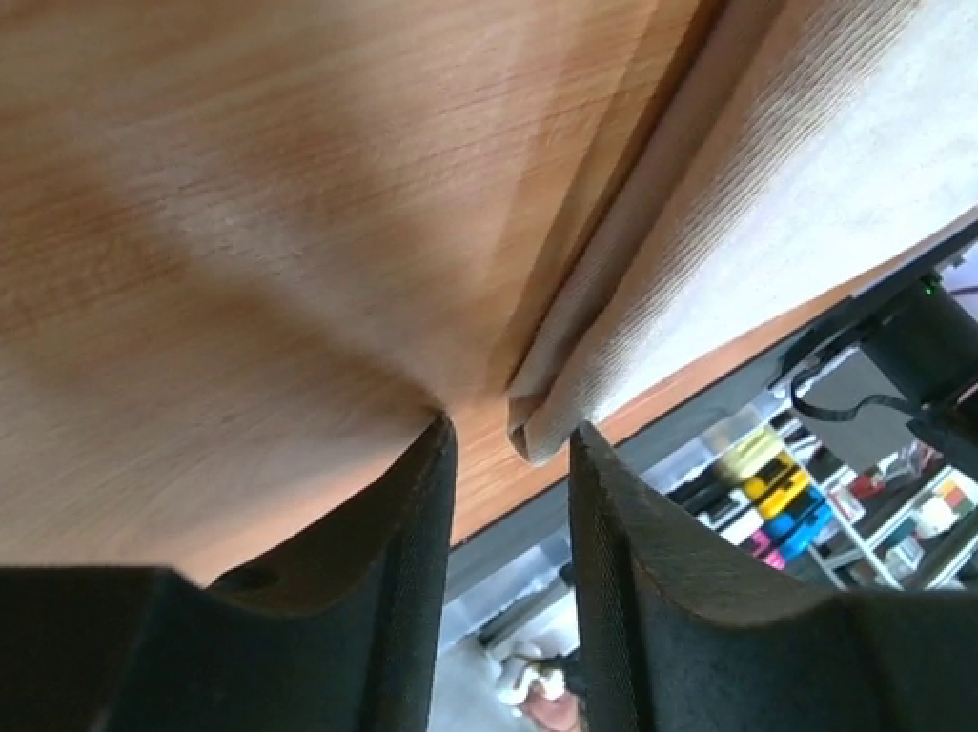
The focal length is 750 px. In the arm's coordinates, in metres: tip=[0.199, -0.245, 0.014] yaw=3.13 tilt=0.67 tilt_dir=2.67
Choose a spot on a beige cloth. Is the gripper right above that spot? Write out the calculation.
Beige cloth: at (910, 39)
Going straight down, the gripper lands at: (481, 400)
Error right in the image: about 0.053 m
Error up in the image: about 0.080 m
Image right, in the arm's axes = (cos(yaw), sin(yaw)) = (cos(3.13), sin(3.13)) = (-1.000, 0.012)
Image up, in the arm's axes = (-sin(yaw), cos(yaw)) = (-0.012, -1.000)
Move = error right * image right + error up * image up = 0.053 * (-1.000, 0.012) + 0.080 * (-0.012, -1.000) = (-0.054, -0.079) m
Target = tip + move = (0.199, -0.245) + (-0.054, -0.079) = (0.145, -0.324) m
Distance to move = sqrt((-0.054)^2 + (-0.079)^2) = 0.096 m
Lined up (within 0.02 m)? 0.096 >= 0.02, so no
